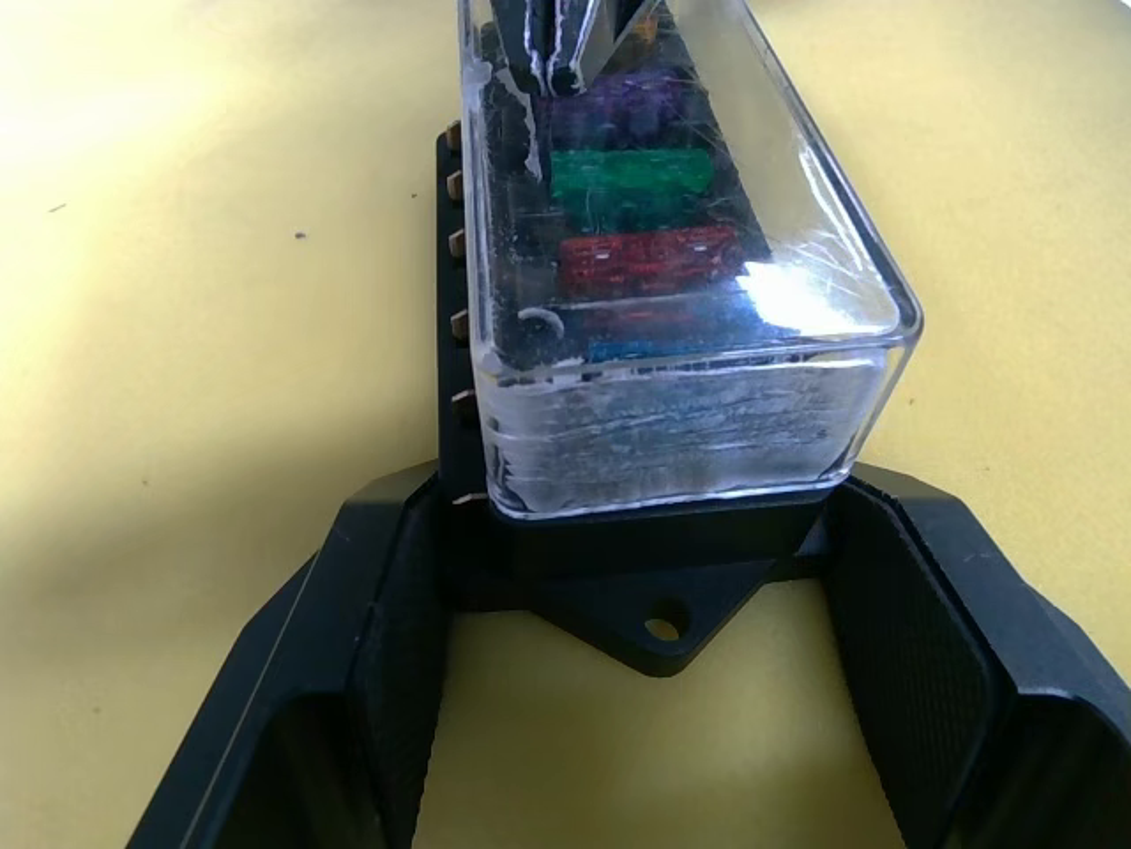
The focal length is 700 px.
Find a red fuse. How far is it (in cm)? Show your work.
Location: (674, 260)
Opposite edges: (559, 272), (741, 256)
Apparent size = √((741 − 559)² + (272 − 256)²) = 183 px
Real size ≈ 1.9 cm
Depth = focal length × real size / apparent size = 700 × 1.9 / 183 = 7.3 cm
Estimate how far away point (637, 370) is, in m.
0.06
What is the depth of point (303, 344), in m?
0.12
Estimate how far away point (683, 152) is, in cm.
8.5
